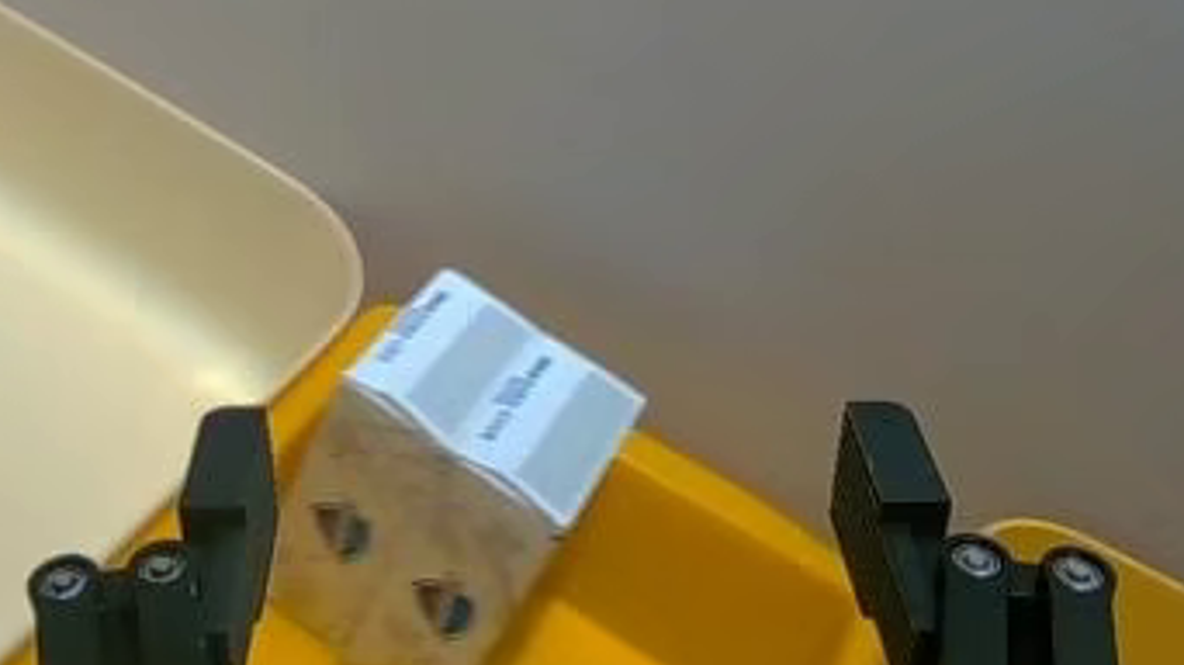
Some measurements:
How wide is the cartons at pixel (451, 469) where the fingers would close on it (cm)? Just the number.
7.1
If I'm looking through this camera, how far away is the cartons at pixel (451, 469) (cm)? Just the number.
34.7
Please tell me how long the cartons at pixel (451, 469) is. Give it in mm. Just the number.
112
